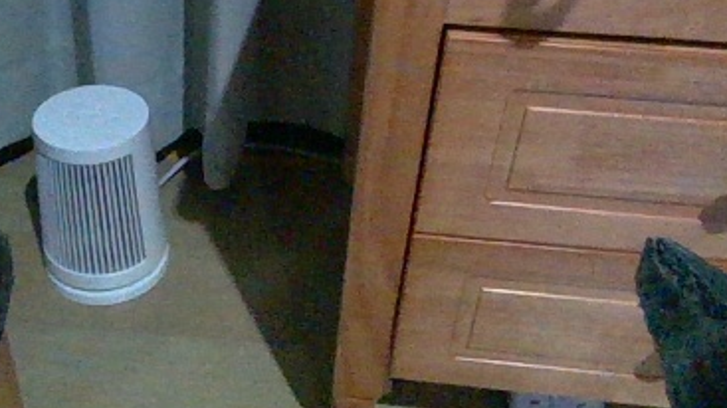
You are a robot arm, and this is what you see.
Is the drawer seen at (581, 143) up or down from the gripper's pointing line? down
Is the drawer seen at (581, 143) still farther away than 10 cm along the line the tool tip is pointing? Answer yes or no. Yes
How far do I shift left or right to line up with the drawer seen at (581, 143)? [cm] 18.1 right
